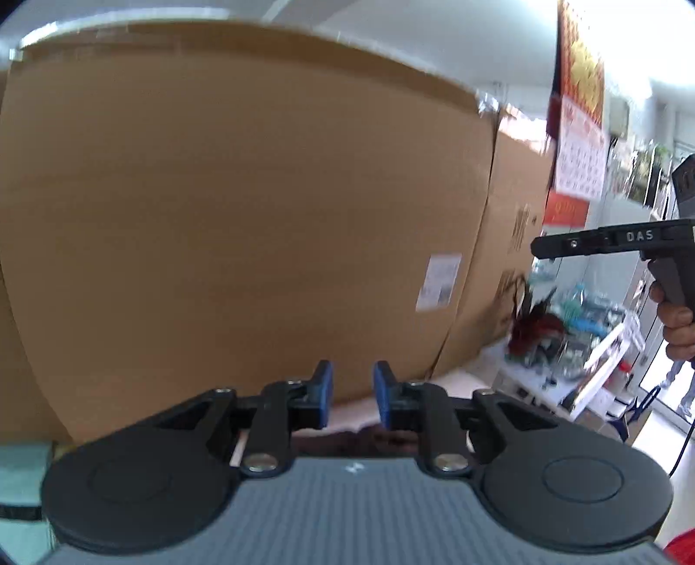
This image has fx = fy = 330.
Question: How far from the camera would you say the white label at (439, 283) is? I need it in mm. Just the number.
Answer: 511

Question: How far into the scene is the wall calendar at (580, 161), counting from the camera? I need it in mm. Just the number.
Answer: 707

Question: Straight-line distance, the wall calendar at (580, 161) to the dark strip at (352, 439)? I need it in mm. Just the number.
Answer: 908

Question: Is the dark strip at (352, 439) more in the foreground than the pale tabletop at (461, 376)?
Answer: yes

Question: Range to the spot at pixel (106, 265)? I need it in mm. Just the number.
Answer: 268

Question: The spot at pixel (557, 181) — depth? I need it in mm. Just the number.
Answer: 656

